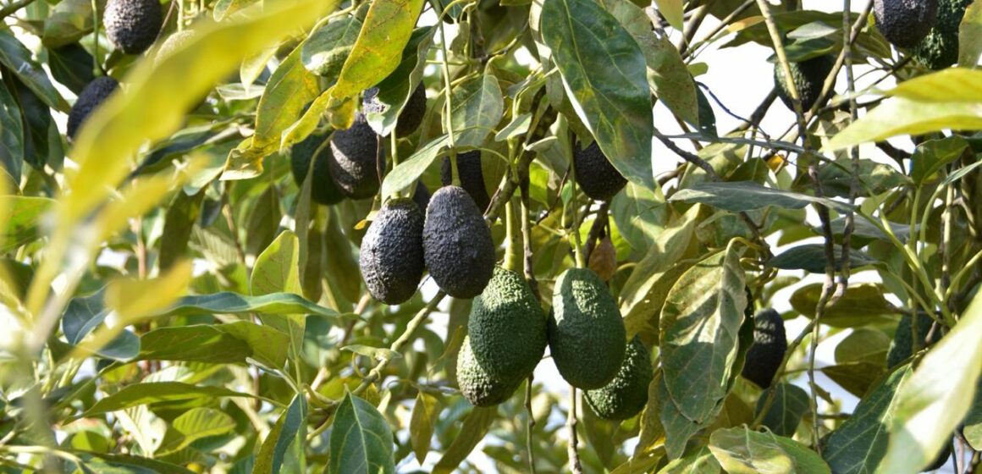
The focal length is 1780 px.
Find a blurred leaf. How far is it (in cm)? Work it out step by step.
Position in the image: (157, 395)
Edge pixels: (83, 416), (251, 395)
Size in pixels = sqrt((251 - 83)^2 + (416 - 395)^2) = 169 px
True size ≈ 14.5 cm
Distance = focal length * true size / size in pixels = 1780 * 14.5 / 169 = 152.7 cm
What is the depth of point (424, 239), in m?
1.37
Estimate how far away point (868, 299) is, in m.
1.81
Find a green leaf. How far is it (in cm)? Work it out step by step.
Position in the image: (702, 332)
Edge pixels: (688, 418), (731, 241)
Size in pixels = sqrt((731 - 688)^2 + (418 - 241)^2) = 182 px
True size ≈ 15.0 cm
Distance = focal length * true size / size in pixels = 1780 * 15.0 / 182 = 146.7 cm
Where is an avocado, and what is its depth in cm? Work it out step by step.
Position in the image: (585, 330)
Edge pixels: (576, 268), (593, 388)
Size in pixels = sqrt((593 - 576)^2 + (388 - 268)^2) = 121 px
True size ≈ 9.6 cm
Distance = focal length * true size / size in pixels = 1780 * 9.6 / 121 = 141.2 cm
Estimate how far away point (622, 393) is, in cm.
151.9
